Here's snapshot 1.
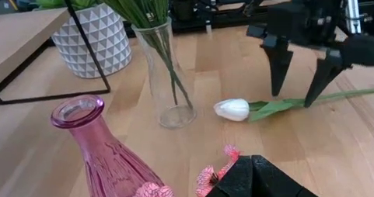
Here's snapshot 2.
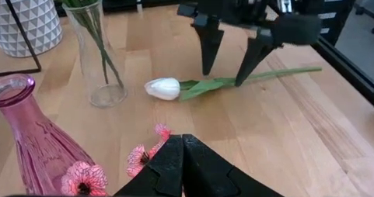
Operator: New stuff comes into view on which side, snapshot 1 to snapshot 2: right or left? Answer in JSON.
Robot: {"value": "right"}
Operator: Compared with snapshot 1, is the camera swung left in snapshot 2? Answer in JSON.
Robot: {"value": "no"}
